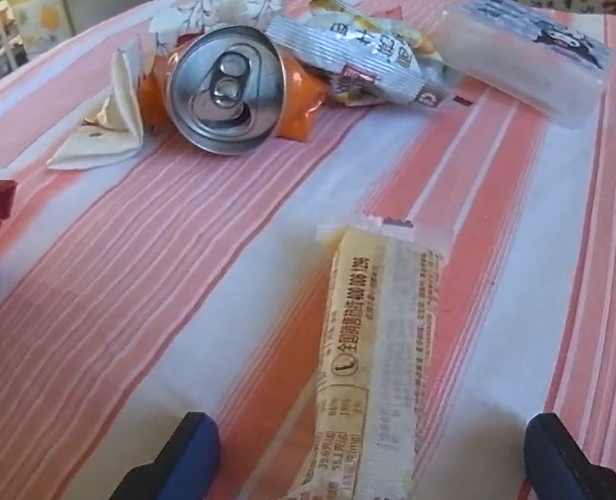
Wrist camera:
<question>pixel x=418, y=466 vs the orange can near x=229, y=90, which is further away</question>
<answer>The orange can near x=229, y=90</answer>
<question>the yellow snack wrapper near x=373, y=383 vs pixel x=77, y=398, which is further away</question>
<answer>Pixel x=77, y=398</answer>
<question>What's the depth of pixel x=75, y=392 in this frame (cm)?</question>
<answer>12.7 centimetres</answer>
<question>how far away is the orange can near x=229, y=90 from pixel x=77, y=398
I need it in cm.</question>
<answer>12.5 centimetres</answer>
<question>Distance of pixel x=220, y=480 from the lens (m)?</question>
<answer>0.105 metres</answer>
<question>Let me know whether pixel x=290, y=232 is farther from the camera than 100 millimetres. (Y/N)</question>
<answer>Y</answer>
